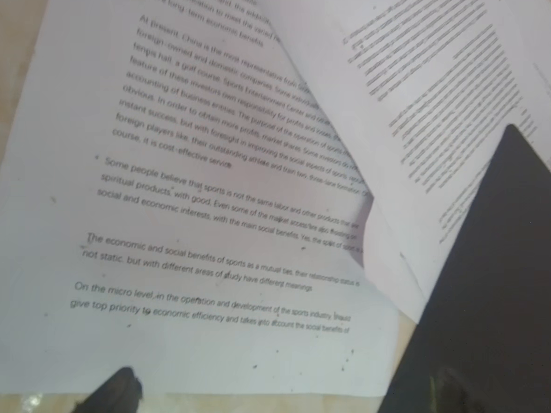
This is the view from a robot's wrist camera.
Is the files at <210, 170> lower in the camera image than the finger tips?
no
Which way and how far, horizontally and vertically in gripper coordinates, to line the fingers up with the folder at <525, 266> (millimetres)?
194 millimetres to the right and 63 millimetres down
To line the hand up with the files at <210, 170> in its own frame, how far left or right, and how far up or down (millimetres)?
34 millimetres to the left and 33 millimetres up
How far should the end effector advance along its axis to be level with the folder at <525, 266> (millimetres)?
~138 millimetres
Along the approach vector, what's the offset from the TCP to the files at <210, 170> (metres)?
~0.085 metres
